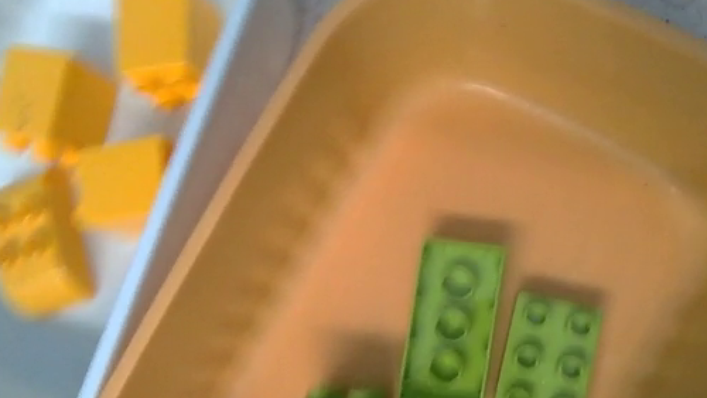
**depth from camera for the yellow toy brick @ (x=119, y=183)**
21.5 cm

